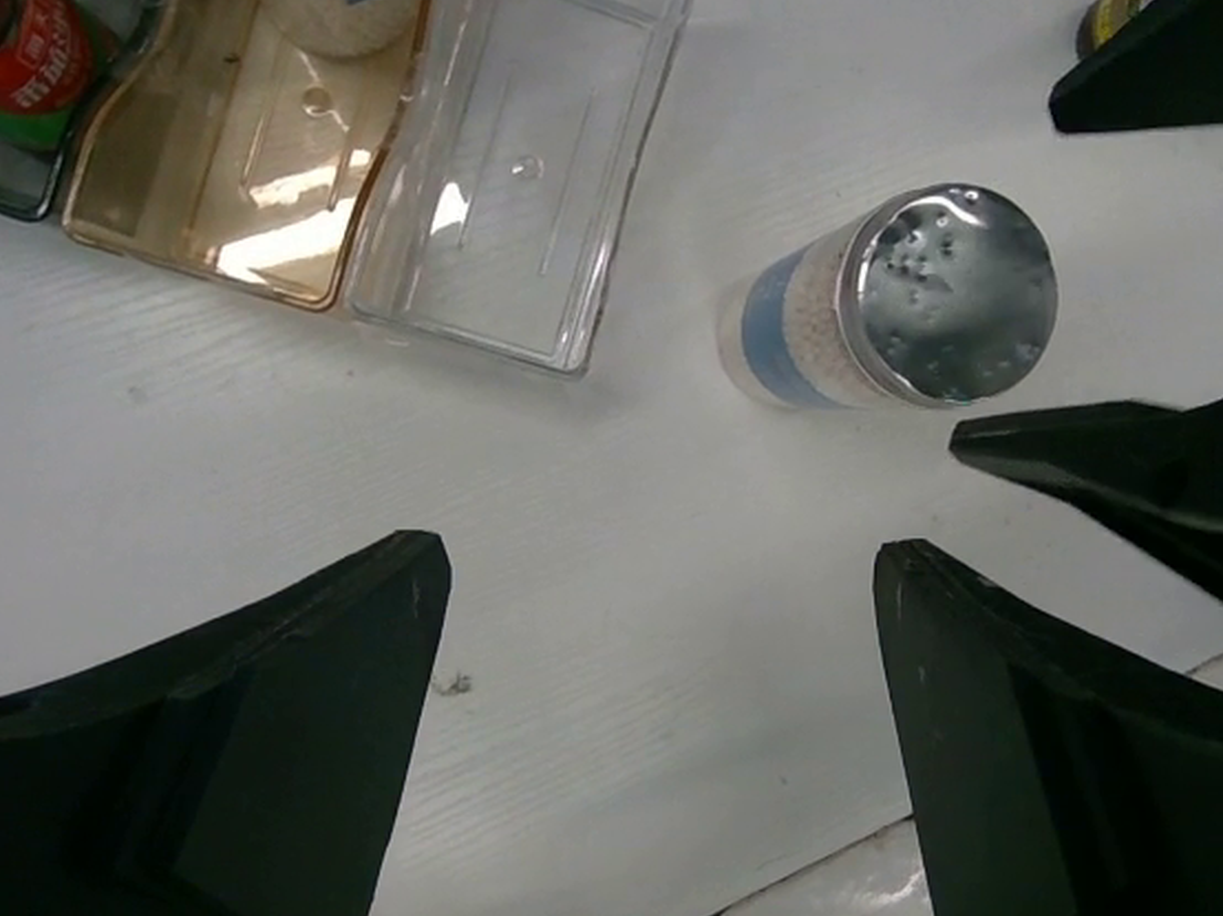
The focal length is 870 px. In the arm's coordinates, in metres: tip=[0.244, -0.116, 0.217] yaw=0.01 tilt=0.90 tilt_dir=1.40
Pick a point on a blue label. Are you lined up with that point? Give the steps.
Blue label: pixel (778, 332)
Spot straight below the gripper: (564, 496)
Error right in the image ≈ 0.058 m
Error up in the image ≈ 0.055 m
Image right, in the arm's axes = (cos(yaw), sin(yaw)) = (cos(0.01), sin(0.01)) = (1.000, 0.010)
Image up, in the arm's axes = (-sin(yaw), cos(yaw)) = (-0.010, 1.000)
Move = error right × image right + error up × image up = 0.058 × (1.000, 0.010) + 0.055 × (-0.010, 1.000) = (0.057, 0.056) m
Goal = tip + move = (0.244, -0.116) + (0.057, 0.056) = (0.301, -0.060) m
Distance to move = √(0.057² + 0.056²) = 0.080 m
Lined up (within 0.02 m)? 0.080 ≥ 0.02, so no
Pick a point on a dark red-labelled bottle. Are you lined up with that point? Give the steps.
Dark red-labelled bottle: pixel (34, 45)
Spot straight below the gripper: (564, 496)
Error right in the image ≈ -0.156 m
Error up in the image ≈ 0.132 m
Image right, in the arm's axes = (cos(yaw), sin(yaw)) = (cos(0.01), sin(0.01)) = (1.000, 0.010)
Image up, in the arm's axes = (-sin(yaw), cos(yaw)) = (-0.010, 1.000)
Move = error right × image right + error up × image up = -0.156 × (1.000, 0.010) + 0.132 × (-0.010, 1.000) = (-0.157, 0.130) m
Goal = tip + move = (0.244, -0.116) + (-0.157, 0.130) = (0.087, 0.014) m
Distance to move = √((-0.157)² + 0.130²) = 0.204 m
Lined up (within 0.02 m)? 0.204 ≥ 0.02, so no
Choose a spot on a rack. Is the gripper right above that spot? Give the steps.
Rack: pixel (530, 122)
Spot straight below the gripper: (564, 496)
Error right in the image ≈ -0.015 m
Error up in the image ≈ 0.148 m
Image right, in the arm's axes = (cos(yaw), sin(yaw)) = (cos(0.01), sin(0.01)) = (1.000, 0.010)
Image up, in the arm's axes = (-sin(yaw), cos(yaw)) = (-0.010, 1.000)
Move = error right × image right + error up × image up = -0.015 × (1.000, 0.010) + 0.148 × (-0.010, 1.000) = (-0.016, 0.148) m
Goal = tip + move = (0.244, -0.116) + (-0.016, 0.148) = (0.228, 0.032) m
Distance to move = √((-0.016)² + 0.148²) = 0.149 m
Lined up (within 0.02 m)? 0.149 ≥ 0.02, so no
